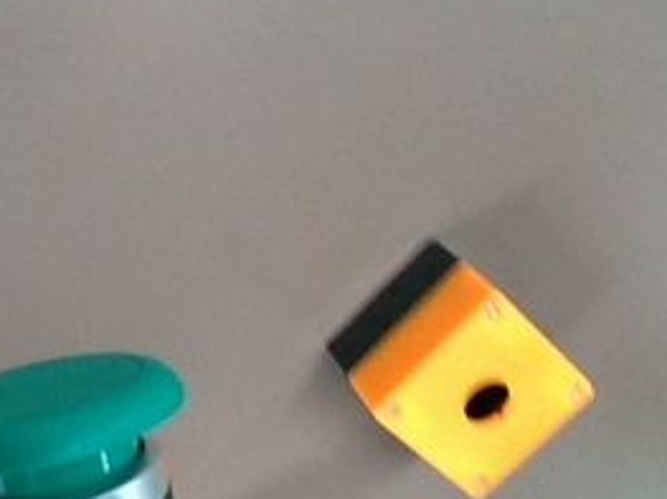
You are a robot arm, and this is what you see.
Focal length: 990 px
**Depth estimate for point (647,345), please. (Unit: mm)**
Approximately 533 mm

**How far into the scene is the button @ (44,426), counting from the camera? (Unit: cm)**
Approximately 12.2 cm

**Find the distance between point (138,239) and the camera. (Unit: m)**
Approximately 0.412 m

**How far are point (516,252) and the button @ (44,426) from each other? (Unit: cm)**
Approximately 37.9 cm

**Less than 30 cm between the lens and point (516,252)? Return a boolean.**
False

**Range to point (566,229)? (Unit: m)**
Approximately 0.485 m

